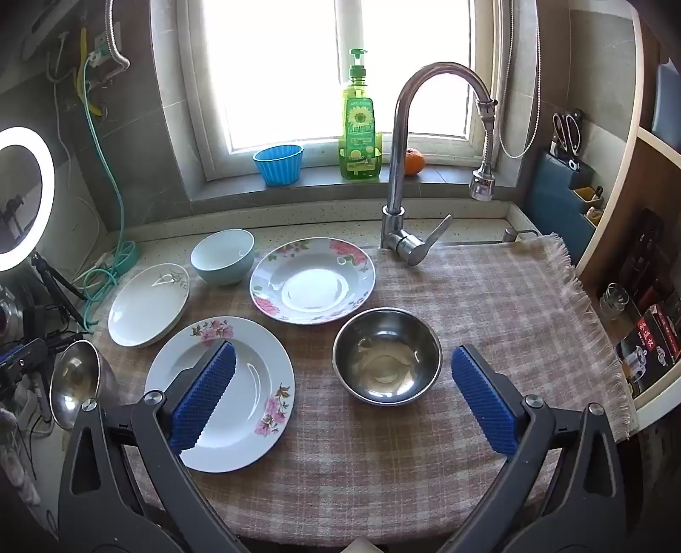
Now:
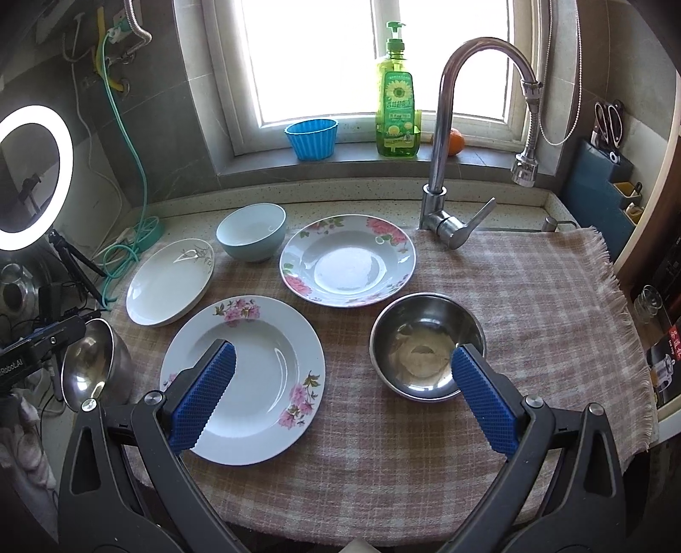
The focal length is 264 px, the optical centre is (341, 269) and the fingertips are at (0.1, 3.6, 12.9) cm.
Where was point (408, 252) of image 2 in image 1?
[369, 270]
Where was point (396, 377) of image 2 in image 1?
[360, 386]
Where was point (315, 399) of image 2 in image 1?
[287, 408]
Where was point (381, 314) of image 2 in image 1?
[341, 329]
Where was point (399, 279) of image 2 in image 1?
[360, 296]
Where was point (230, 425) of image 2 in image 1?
[210, 435]
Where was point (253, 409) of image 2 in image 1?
[231, 420]
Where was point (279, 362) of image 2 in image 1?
[253, 376]
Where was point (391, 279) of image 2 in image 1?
[352, 297]
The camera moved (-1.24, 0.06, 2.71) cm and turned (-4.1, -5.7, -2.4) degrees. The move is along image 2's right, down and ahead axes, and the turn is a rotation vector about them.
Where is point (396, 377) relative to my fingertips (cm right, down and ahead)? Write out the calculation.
In image 1: (360, 386)
Lens distortion: too large to triangulate
Depth ≈ 23.8 cm
Right of the camera ≈ 5.4 cm
Down from the camera ≈ 10.7 cm
From the fingertips = (right, down, depth) − fingertips = (5.4, 10.7, 23.8) − (0.1, 3.6, 12.9) = (5.3, 7.1, 10.9) cm
Between the fingers? no
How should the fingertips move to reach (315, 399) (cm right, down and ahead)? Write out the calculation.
In image 1: (287, 408)
Lens distortion: too large to triangulate
Depth ≈ 22.5 cm
Right of the camera ≈ -2.4 cm
Down from the camera ≈ 12.3 cm
From the fingertips = (right, down, depth) − fingertips = (-2.4, 12.3, 22.5) − (0.1, 3.6, 12.9) = (-2.5, 8.7, 9.6) cm
Between the fingers? no
